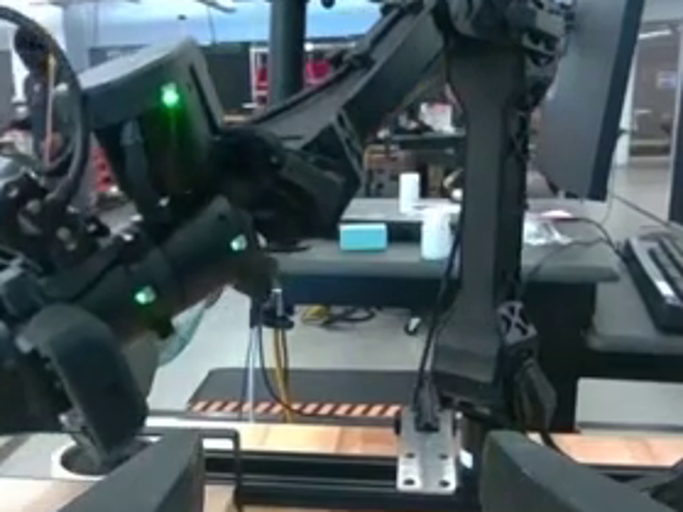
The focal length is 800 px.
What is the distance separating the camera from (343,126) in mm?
475

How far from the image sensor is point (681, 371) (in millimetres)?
886

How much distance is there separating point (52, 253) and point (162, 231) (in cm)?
5.9

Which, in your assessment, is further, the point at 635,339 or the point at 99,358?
the point at 635,339

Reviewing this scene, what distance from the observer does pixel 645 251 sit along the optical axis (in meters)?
1.20

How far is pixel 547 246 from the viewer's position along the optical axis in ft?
3.38

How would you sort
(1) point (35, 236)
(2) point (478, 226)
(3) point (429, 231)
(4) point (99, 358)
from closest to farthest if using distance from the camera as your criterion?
(4) point (99, 358) → (1) point (35, 236) → (2) point (478, 226) → (3) point (429, 231)

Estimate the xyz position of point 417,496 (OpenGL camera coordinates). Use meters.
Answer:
(0.063, -0.204, -0.664)

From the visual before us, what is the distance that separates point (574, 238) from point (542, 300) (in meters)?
0.18

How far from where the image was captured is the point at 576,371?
92.3cm

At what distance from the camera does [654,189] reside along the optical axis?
4.48 metres

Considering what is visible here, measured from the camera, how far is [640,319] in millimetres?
967

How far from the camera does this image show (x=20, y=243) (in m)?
0.35

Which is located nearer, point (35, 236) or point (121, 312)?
point (35, 236)

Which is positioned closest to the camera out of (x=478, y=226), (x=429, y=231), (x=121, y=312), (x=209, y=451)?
(x=121, y=312)

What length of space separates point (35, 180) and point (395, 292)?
2.200 feet

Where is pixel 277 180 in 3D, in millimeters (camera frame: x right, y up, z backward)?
(-35, 39, -423)

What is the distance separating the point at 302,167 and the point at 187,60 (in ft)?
0.27

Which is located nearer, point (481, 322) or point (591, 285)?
point (481, 322)

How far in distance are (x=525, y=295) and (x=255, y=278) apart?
54.4cm

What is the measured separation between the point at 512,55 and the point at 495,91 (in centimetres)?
2.7

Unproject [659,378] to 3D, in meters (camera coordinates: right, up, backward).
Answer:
(0.347, -0.136, -0.892)

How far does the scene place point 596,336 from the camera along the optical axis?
91.3 cm
